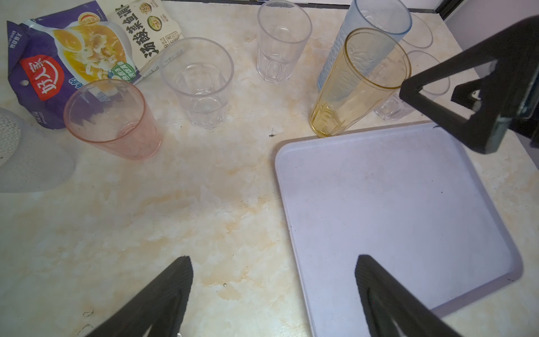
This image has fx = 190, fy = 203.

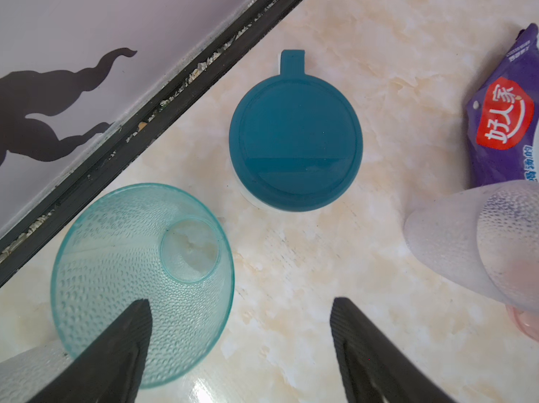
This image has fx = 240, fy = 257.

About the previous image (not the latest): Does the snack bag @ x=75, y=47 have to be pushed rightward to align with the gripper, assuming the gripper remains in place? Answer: yes
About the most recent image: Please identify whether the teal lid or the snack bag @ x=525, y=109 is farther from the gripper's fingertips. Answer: the snack bag
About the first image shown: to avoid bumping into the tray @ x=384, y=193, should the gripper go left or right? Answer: left
